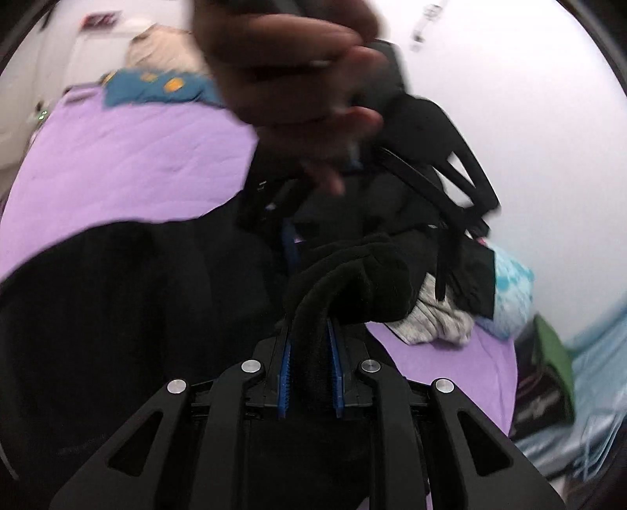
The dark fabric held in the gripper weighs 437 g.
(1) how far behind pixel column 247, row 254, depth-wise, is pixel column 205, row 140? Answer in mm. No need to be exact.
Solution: 288 mm
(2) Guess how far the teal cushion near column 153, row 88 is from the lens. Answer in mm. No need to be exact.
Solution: 667 mm
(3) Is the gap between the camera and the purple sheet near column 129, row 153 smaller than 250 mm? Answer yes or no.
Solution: no
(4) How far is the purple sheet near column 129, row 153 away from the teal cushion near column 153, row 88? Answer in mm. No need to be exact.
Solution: 569 mm
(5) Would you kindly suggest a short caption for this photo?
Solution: Gripper holding dark cloth over a bed
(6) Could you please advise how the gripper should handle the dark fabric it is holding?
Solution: Grip a fold firmly and lift slowly
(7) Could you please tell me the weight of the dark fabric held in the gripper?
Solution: 437 g
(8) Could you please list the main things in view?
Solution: Bed, pillows, dark fabric, gripper, hand
